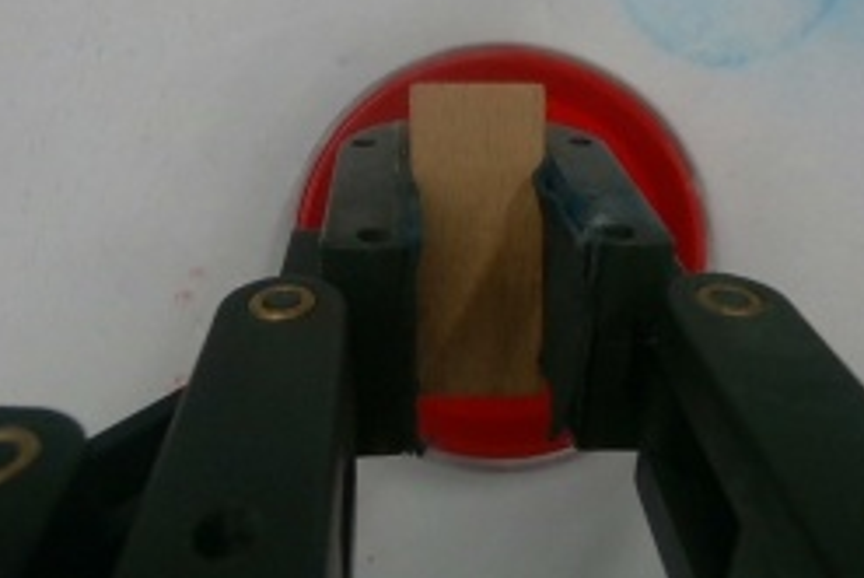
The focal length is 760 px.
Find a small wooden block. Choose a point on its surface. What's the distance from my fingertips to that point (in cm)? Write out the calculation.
Where the fingertips would meet: at (460, 205), depth ≈ 10.8 cm
Small wooden block: at (473, 120), depth ≈ 9.3 cm
Ahead = object depth - fingertip depth = 9.3 - 10.8 = -1.5 cm
Right of the fingertips ≈ 0.1 cm
Down from the fingertips ≈ -1.0 cm
Straight-line distance = √(ahead² + right² + down²) = √((-1.5)² + 0.1² + (-1.0)²) = 1.8 cm
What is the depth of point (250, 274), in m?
0.159
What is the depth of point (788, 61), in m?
0.154
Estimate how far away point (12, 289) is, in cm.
16.4
